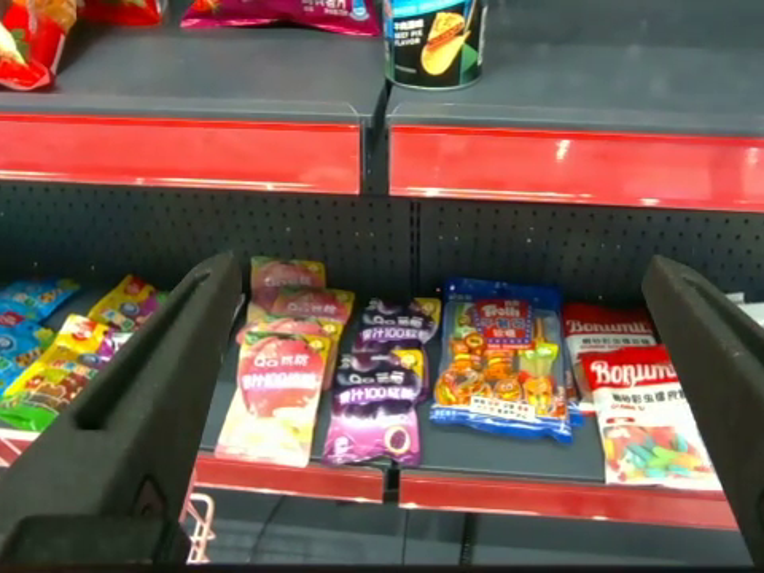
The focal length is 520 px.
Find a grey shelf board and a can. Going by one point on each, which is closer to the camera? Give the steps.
Grey shelf board: pixel (647, 66), depth ≈ 34.8 cm
Can: pixel (433, 29), depth ≈ 30.4 cm
Comparison: 30.4 < 34.8
Closer to the camera: can
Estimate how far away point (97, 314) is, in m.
0.737
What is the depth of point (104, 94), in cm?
32.1
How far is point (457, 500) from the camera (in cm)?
57.6
